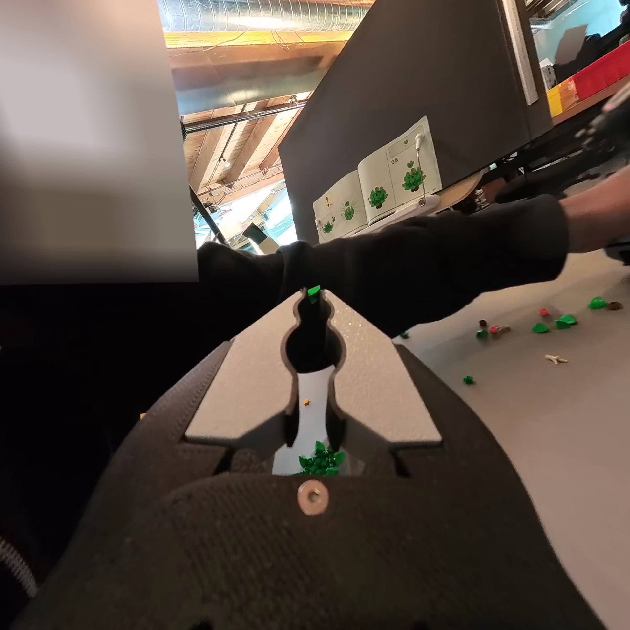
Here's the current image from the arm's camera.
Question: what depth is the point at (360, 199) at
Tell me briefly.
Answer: Approximately 46.6 cm.

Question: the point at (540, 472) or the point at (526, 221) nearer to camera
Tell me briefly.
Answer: The point at (540, 472), by the look of it.

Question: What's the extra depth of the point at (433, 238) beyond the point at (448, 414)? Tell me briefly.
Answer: 18.5 cm, approximately.

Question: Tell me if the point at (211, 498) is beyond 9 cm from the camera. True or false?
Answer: false

